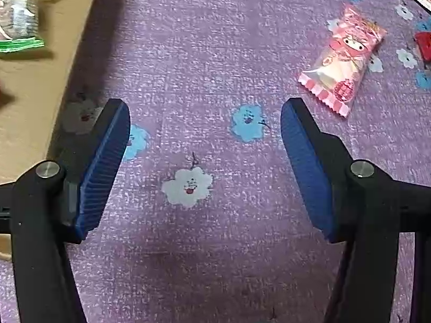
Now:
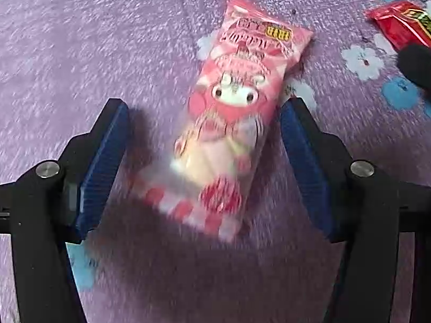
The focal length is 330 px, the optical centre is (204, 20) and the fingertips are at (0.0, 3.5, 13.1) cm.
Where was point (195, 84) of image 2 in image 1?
[331, 38]
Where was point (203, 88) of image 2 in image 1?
[337, 38]
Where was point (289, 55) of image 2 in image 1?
[376, 37]
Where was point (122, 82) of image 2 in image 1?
[289, 29]
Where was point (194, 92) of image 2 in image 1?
[331, 40]
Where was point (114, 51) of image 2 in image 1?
[284, 12]
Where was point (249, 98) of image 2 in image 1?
[360, 48]
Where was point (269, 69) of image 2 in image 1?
[369, 39]
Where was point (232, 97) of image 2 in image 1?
[353, 45]
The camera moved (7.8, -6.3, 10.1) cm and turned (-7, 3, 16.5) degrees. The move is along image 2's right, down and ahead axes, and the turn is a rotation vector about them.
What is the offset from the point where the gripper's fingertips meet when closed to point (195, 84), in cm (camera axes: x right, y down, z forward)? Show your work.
Same point in image 1: (331, 38)
Lens distortion: small
With the camera's turn undone = (331, 38) rotated by (7, -3, -16.5) degrees = (307, -36)
Parallax in y = -36 - 84 = -120 px
Pixels from centre = -36 - 20 = -56 px
Depth = (focal length * move down - pixels from centre * move ahead) / parallax = (330 * (-6.3) - (-56) * 10.1) / (-120) = (-2079 - (-565.6)) / (-120) = -1513.4 / (-120) = 12.6 cm
Right of the camera = (x - centre x) * depth / focal length = (195 - 204) * 12.6 / 330 = -0.3 cm
Down from the camera = (y - centre y) * depth / focal length = (84 - 20) * 12.6 / 330 = 2.4 cm
Offset = (right, down, depth) - fingertips = (-0.3, 2.4, 12.6) - (0.0, 3.5, 13.1) = (-0.3, -1.1, -0.5) cm
Between the fingers? maybe
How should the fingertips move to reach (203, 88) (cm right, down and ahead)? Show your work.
Same point in image 1: (337, 38)
Lens distortion: small
With the camera's turn undone = (337, 38) rotated by (7, -3, -16.5) degrees = (312, -37)
Parallax in y = -37 - 88 = -125 px
Pixels from centre = -37 - 20 = -57 px
Depth = (focal length * move down - pixels from centre * move ahead) / parallax = (330 * (-6.3) - (-57) * 10.1) / (-125) = (-2079 - (-575.7)) / (-125) = -1503.3 / (-125) = 12.0 cm
Right of the camera = (x - centre x) * depth / focal length = (203 - 204) * 12.0 / 330 = 0.0 cm
Down from the camera = (y - centre y) * depth / focal length = (88 - 20) * 12.0 / 330 = 2.5 cm
Offset = (right, down, depth) - fingertips = (0.0, 2.5, 12.0) - (0.0, 3.5, 13.1) = (0.0, -1.0, -1.1) cm
Between the fingers? maybe
